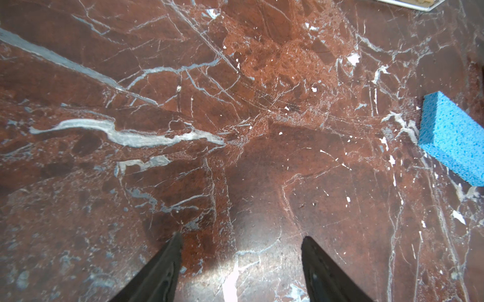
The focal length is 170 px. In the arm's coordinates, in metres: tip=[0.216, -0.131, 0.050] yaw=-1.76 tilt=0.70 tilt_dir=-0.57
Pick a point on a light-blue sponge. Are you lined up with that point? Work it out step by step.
Light-blue sponge: at (441, 124)
Where the gripper would land if it went straight down: (222, 228)
Offset right in the picture: about 0.278 m
Offset up in the picture: about 0.102 m
Picture right, in the arm's axes = (cos(yaw), sin(yaw)) = (cos(-1.76), sin(-1.76)) = (-0.188, -0.982)
Picture up, in the arm's axes = (-sin(yaw), cos(yaw)) = (0.982, -0.188)
Move = offset right * picture right + offset up * picture up = 0.278 * (-0.188, -0.982) + 0.102 * (0.982, -0.188) = (0.048, -0.292) m
Goal = tip + move = (0.216, -0.131) + (0.048, -0.292) = (0.264, -0.423) m
Length of the move = sqrt(0.048^2 + (-0.292)^2) = 0.296 m
Lined up (within 0.02 m)? 0.296 >= 0.02, so no
